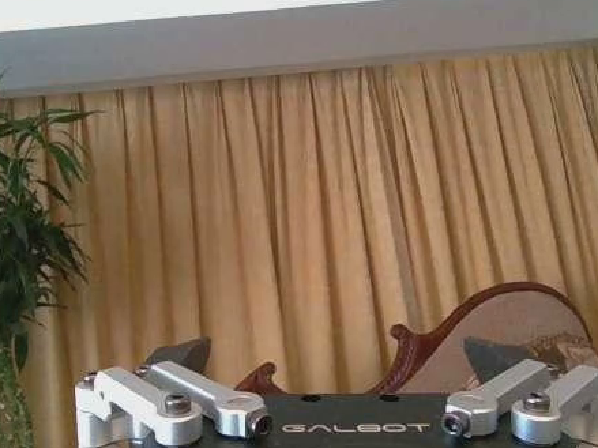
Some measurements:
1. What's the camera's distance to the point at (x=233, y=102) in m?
2.90 meters
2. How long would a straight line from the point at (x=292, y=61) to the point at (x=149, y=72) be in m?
0.70 meters
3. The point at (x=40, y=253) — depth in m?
2.07 meters
